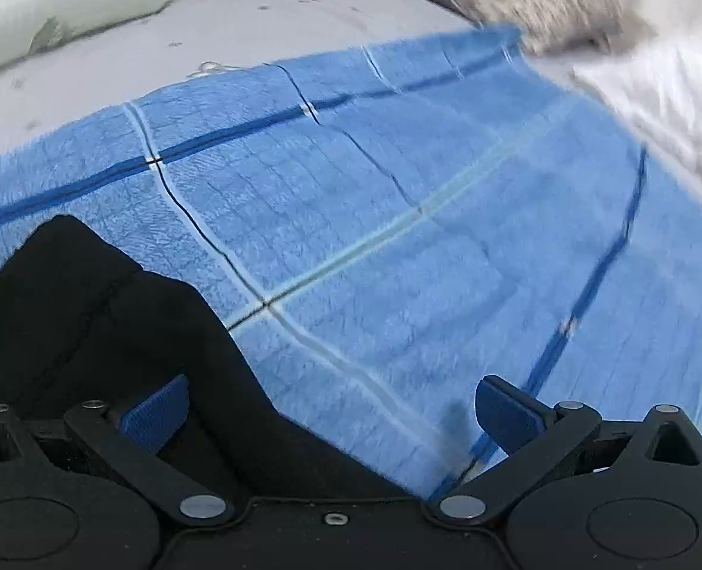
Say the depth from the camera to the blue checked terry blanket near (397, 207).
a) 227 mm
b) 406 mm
a
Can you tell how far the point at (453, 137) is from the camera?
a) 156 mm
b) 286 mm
b
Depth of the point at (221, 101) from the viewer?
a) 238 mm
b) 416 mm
a
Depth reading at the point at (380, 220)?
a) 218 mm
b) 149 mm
a
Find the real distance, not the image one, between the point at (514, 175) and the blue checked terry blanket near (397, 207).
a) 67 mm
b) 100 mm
b
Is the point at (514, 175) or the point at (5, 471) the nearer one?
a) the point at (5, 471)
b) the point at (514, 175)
a
